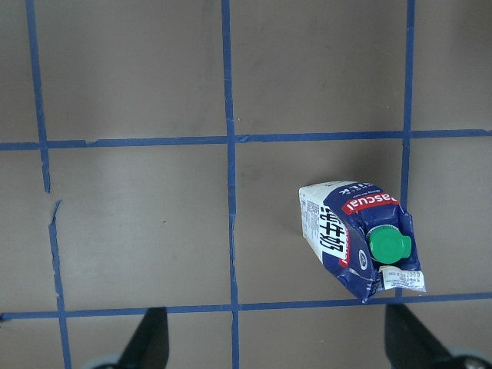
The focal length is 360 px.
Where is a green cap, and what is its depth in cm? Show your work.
Pixel: (390, 246)
Endpoints: (370, 247), (410, 240)
Size in pixels = sqrt((410 - 370)^2 + (247 - 240)^2) = 41 px
Physical size ≈ 3.5 cm
Distance from the camera = focal length * physical size / size in pixels = 360 * 3.5 / 41 = 30.7 cm
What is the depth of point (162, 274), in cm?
50.2
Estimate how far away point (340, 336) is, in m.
0.527
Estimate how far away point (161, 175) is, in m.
0.480
